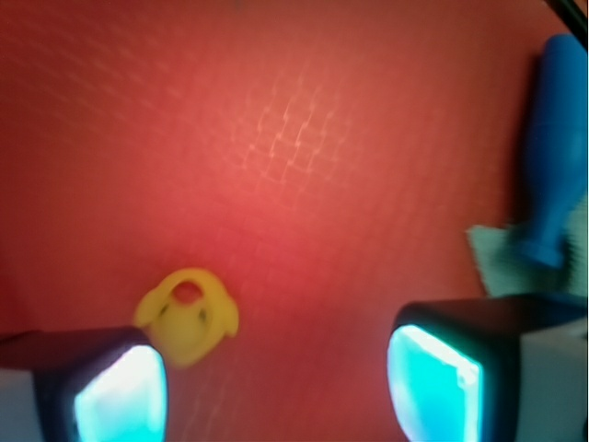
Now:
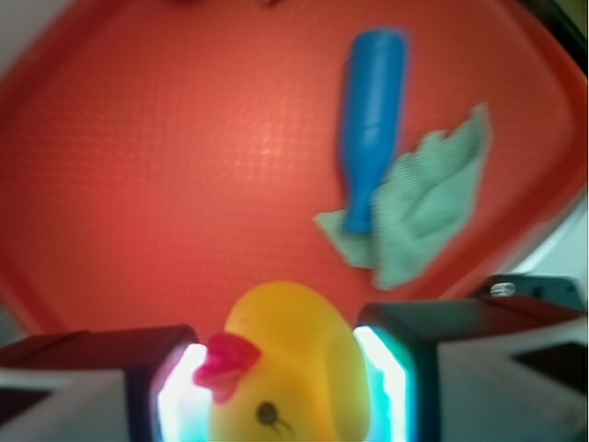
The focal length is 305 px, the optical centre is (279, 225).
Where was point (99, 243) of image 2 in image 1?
[132, 156]
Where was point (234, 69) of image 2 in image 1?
out of view
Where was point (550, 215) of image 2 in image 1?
out of view
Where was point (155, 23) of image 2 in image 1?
out of view
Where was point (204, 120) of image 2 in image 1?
[365, 31]
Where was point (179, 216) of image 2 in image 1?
[279, 157]
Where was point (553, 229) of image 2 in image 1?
out of view
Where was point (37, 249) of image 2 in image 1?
[16, 132]
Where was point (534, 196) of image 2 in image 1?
out of view
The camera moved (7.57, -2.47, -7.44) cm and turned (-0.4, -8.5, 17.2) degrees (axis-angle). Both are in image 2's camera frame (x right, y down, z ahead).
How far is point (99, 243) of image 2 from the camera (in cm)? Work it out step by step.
In image 1: (132, 156)
Lens distortion: small
Without the rotation = (132, 156) rotated by (0.4, 8.5, -17.2) degrees = (171, 195)
Parallax in x = 171 − 99 = 72 px
Pixels from centre = 171 − 279 = -108 px
Depth = (focal length × move right − pixels from centre × move ahead) ÷ parallax = (305 × 7.57 − (-108) × (-7.44)) ÷ 72 = (2308.85 − 803.52) ÷ 72 = 1505.33 ÷ 72 = 20.9 cm
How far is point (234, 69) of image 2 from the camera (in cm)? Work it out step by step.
In image 1: out of view, so can't triangulate
Estimated depth ≈ 18.9 cm
